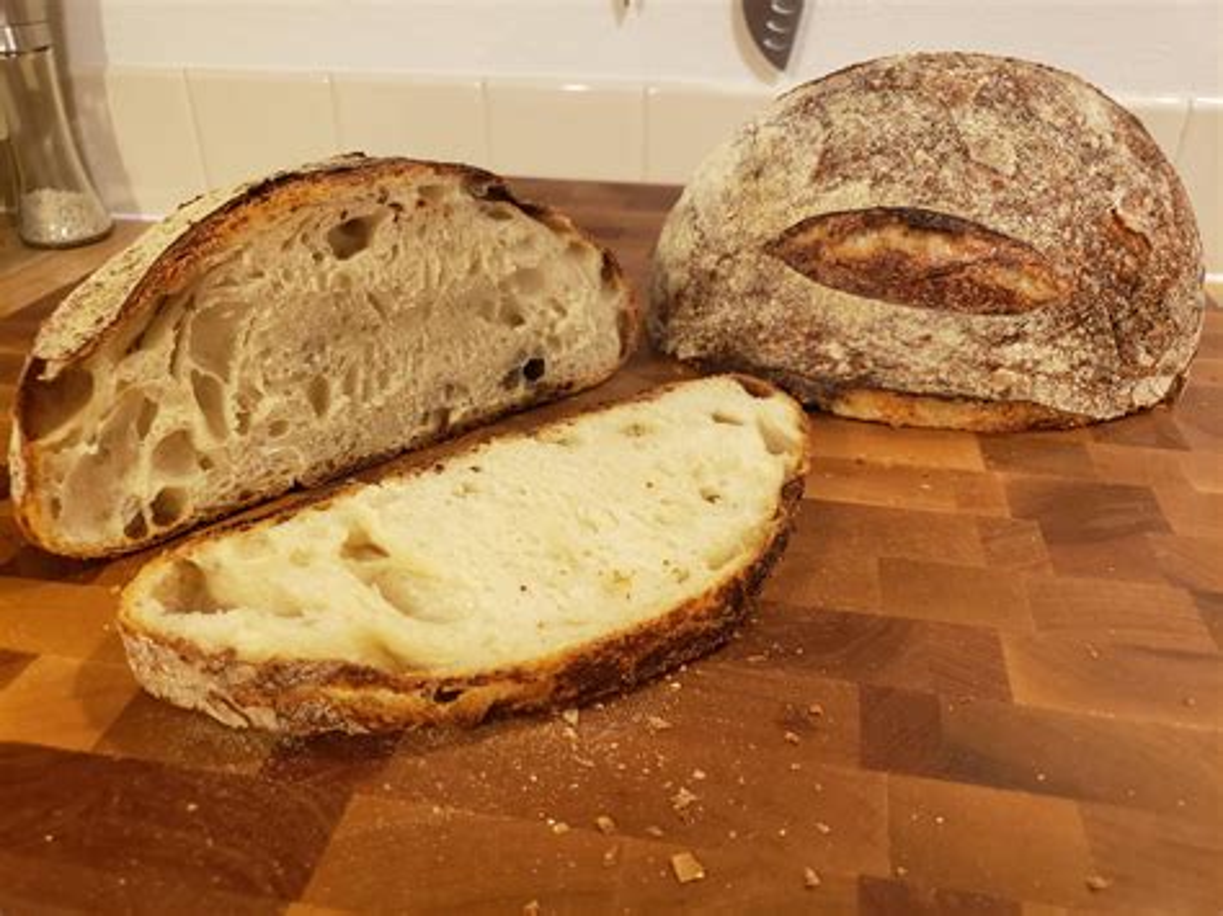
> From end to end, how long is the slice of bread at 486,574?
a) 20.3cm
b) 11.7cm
a
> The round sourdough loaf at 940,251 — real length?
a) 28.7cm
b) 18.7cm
b
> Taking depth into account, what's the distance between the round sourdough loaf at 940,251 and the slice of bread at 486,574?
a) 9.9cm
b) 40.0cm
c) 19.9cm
c
